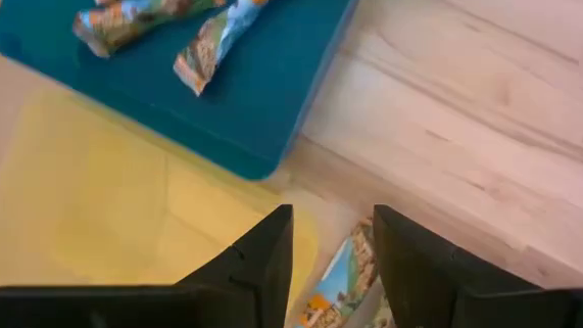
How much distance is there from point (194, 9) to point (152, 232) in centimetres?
20.9

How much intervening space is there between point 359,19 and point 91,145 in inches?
11.10

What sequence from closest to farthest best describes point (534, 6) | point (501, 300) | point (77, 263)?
point (501, 300), point (534, 6), point (77, 263)

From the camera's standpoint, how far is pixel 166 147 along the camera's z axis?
0.32m

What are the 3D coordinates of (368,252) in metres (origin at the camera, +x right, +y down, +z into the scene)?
(0.062, 0.071, 0.264)

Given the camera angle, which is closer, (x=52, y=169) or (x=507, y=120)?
(x=507, y=120)

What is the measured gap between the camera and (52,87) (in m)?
0.34

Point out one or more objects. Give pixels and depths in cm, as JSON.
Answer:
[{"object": "blue tray", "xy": [250, 102], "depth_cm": 29.7}, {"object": "blue-white bar", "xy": [334, 280], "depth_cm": 28.0}]

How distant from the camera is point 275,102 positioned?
292 mm

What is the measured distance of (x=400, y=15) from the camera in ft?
0.87

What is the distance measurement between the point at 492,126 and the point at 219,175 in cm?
23.5

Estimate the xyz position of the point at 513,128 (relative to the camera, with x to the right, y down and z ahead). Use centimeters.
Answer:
(17.5, -2.8, 25.3)

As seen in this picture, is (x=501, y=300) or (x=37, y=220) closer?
(x=501, y=300)

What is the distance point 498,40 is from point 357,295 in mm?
234

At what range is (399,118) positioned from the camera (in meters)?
0.27

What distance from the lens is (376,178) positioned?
27.7 centimetres

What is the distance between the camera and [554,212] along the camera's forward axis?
25.0 centimetres

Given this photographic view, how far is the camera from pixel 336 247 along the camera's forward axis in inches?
11.31
